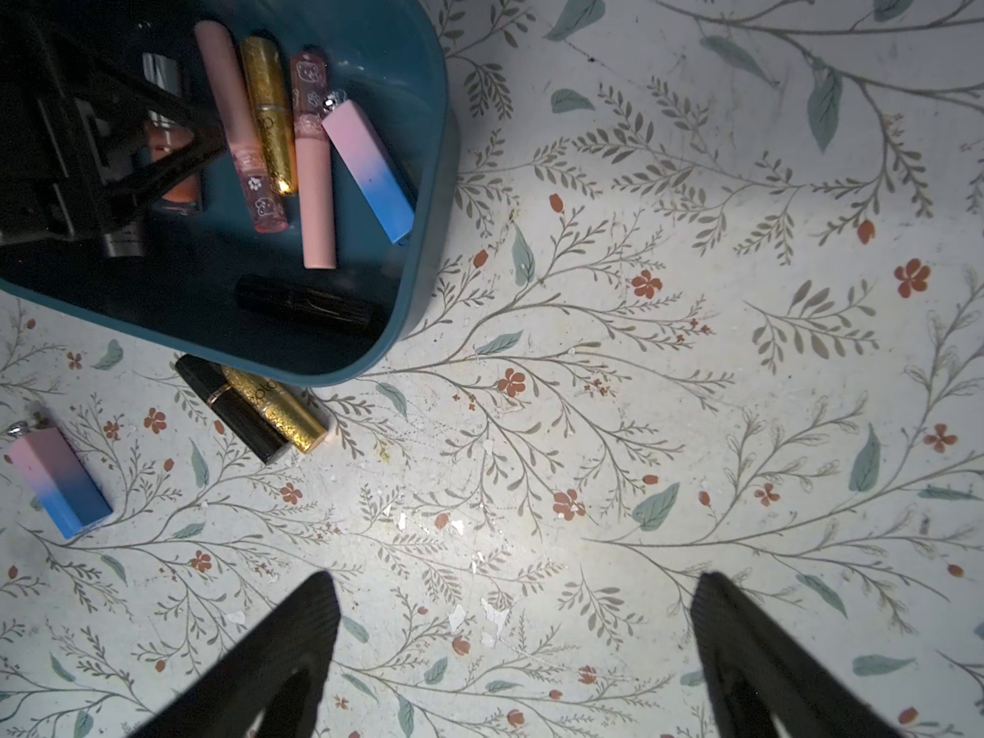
**End effector frame, image vertical: up or down toward the slim gold tube at pixel column 259, row 52?**
up

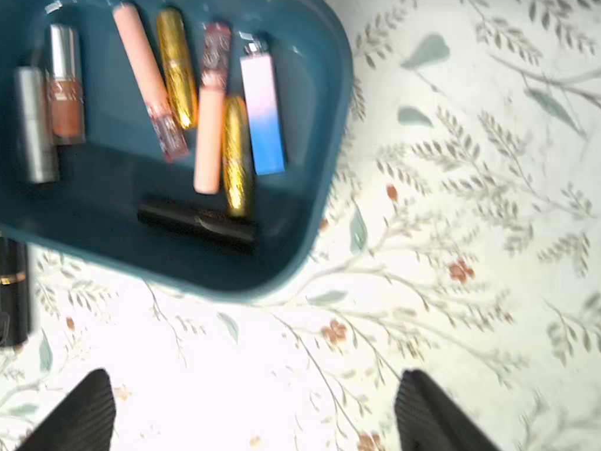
**End effector frame, image vertical: up or down toward the slim gold tube at pixel column 170, row 27?**
up

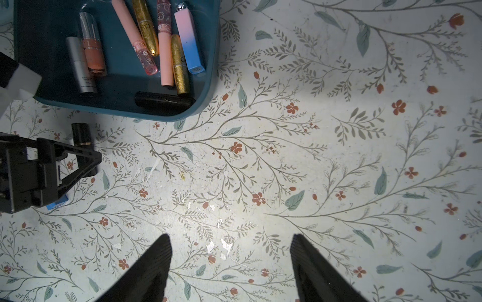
**End effector frame, image vertical: up or down toward the dark teal plastic storage box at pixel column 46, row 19?**
up

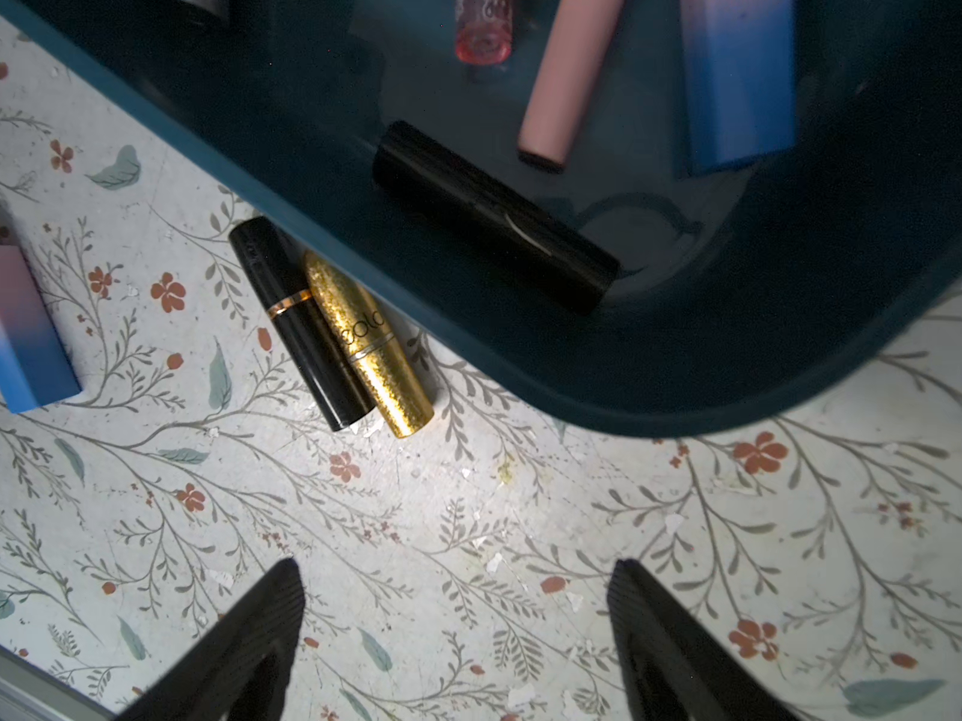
**End effector frame, image vertical: up or down toward the dark teal plastic storage box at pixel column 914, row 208?**
up

